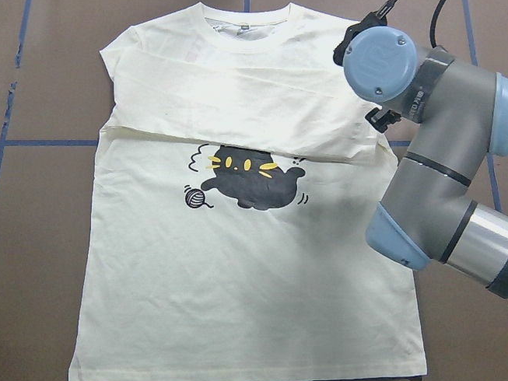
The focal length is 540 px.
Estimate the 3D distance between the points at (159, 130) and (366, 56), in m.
0.43
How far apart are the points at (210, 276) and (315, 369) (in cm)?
20.4
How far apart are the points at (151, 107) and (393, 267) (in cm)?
47.0
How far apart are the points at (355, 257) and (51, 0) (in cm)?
70.9
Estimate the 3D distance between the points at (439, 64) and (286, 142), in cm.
36.1
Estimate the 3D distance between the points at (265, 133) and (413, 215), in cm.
39.2
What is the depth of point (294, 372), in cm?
76.6
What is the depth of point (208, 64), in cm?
94.3
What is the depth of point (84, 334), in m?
0.78
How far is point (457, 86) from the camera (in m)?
0.55
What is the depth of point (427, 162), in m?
0.56
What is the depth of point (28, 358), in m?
0.77
